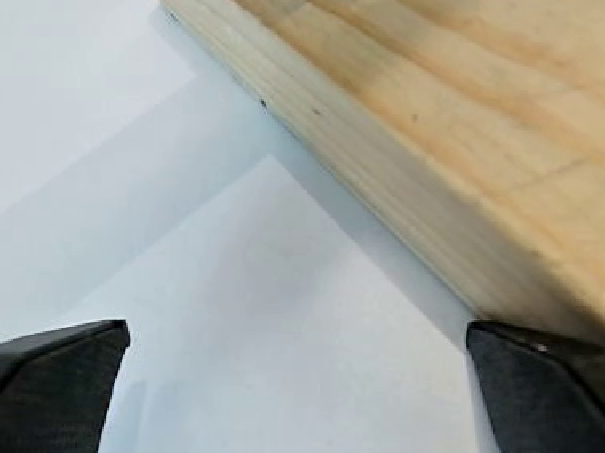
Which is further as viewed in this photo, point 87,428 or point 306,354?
point 306,354

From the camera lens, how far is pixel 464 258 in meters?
0.092

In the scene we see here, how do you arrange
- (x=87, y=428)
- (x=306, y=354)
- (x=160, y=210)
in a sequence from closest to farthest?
(x=87, y=428), (x=306, y=354), (x=160, y=210)

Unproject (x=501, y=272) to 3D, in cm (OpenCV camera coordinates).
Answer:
(3.4, 0.8, 8.4)

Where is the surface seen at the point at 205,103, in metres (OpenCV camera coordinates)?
(-0.028, -0.034, 0.144)

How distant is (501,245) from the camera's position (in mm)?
80

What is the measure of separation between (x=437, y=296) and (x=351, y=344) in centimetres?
2.2

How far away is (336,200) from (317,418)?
53 mm

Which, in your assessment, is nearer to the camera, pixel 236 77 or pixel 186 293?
pixel 186 293

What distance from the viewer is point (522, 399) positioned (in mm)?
71

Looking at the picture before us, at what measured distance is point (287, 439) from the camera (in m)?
0.089

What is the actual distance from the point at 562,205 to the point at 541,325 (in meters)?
0.020

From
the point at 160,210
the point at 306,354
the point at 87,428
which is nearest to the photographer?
the point at 87,428

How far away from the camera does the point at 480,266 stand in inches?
3.51

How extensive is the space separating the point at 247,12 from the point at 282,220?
4.7 cm

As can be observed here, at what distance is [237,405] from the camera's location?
3.73 inches

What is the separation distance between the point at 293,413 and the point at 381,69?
7.0 centimetres

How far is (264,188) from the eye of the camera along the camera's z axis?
124 mm

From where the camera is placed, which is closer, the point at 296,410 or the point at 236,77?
the point at 296,410

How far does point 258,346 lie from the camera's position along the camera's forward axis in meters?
0.101

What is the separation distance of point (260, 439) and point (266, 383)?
0.011m

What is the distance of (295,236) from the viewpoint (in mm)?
114

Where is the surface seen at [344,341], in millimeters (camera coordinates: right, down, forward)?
(9, 24, 98)
